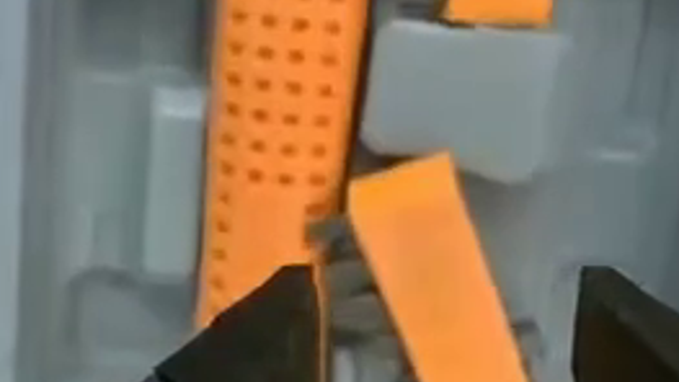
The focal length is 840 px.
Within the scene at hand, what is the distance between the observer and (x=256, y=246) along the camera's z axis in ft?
0.446

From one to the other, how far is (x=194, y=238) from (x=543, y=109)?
0.198 feet

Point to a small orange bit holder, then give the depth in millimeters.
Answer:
(440, 290), 134 millimeters

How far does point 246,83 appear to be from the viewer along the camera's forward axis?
130 mm

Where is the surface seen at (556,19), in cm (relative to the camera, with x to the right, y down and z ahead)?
(3.6, -2.9, 13.8)

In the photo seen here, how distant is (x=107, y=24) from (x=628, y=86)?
0.288 feet

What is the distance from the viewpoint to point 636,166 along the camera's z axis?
146 millimetres

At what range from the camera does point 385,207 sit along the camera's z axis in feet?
0.428

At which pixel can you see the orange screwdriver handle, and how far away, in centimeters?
(269, 96), 13.0 centimeters

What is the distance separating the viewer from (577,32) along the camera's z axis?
139mm

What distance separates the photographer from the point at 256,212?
0.441 feet

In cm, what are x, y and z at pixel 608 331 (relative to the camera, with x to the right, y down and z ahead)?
(2.9, 1.5, 9.0)

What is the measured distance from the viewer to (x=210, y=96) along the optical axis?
136mm

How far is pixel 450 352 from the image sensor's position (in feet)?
0.449

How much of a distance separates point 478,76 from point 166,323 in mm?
69

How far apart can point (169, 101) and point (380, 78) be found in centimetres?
3.4
